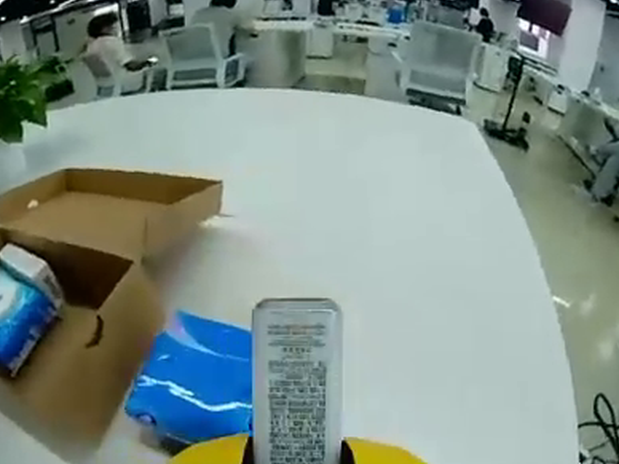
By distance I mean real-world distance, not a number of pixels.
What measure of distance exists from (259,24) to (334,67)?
57.38 inches

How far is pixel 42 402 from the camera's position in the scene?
23.1 centimetres

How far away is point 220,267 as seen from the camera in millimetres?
388

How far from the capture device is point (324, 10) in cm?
465.4

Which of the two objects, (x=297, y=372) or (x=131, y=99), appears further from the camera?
(x=131, y=99)

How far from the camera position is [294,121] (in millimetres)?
740

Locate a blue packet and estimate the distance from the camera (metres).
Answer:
[185,380], 0.209 metres

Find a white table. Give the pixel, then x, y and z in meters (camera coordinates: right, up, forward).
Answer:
(390, 204), at (0.121, 0.043, 0.499)

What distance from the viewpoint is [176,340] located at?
0.768 ft

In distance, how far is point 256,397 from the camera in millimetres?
90

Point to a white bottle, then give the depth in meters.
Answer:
(295, 412), 0.088 meters

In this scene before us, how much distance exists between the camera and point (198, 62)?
91.16 inches

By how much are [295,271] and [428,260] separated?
16.9cm

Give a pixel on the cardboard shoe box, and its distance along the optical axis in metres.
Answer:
(78, 356), 0.194 metres

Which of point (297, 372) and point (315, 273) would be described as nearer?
point (297, 372)

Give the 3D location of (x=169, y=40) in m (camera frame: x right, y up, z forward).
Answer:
(-1.038, 1.569, 2.189)

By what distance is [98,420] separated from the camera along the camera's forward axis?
0.690ft

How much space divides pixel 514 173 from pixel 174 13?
541.0 cm

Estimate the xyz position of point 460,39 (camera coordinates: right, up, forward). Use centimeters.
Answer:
(96.7, 127.1, 174.3)

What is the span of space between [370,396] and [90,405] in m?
0.246

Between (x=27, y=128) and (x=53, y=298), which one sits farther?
(x=27, y=128)
